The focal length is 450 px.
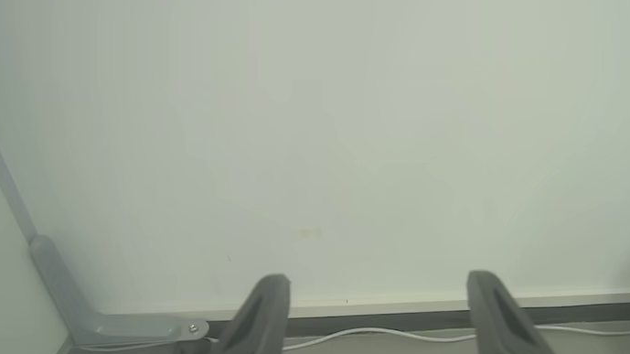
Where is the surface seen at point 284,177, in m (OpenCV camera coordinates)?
(-0.039, 0.001, 0.653)

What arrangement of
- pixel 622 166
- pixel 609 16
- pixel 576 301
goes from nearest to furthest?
pixel 609 16, pixel 622 166, pixel 576 301

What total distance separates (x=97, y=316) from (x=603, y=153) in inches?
32.24

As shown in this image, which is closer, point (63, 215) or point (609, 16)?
point (609, 16)

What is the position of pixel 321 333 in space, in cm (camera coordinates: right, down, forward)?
(1.1, 27.7, 77.4)

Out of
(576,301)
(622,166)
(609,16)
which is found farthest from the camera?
(576,301)

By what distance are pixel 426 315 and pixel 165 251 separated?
44.4 cm

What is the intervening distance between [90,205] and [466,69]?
21.75 inches

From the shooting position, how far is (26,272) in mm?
657

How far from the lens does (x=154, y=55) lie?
590 millimetres

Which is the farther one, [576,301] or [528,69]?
[576,301]

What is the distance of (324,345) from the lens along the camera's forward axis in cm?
75.6

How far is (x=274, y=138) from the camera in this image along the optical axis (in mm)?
629

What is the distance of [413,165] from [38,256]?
539 mm

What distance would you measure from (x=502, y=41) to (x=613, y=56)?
0.491 ft

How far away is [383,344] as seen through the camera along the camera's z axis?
2.441 ft

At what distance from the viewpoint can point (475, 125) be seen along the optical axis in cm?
60.0

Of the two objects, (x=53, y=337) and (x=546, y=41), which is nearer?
(x=546, y=41)

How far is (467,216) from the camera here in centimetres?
66.5

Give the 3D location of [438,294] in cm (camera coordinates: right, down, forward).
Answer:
(21.5, 20.1, 73.8)

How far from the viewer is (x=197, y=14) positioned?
567 mm

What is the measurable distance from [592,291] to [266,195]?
1.956ft

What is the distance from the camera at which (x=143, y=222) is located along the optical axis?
69.9 centimetres
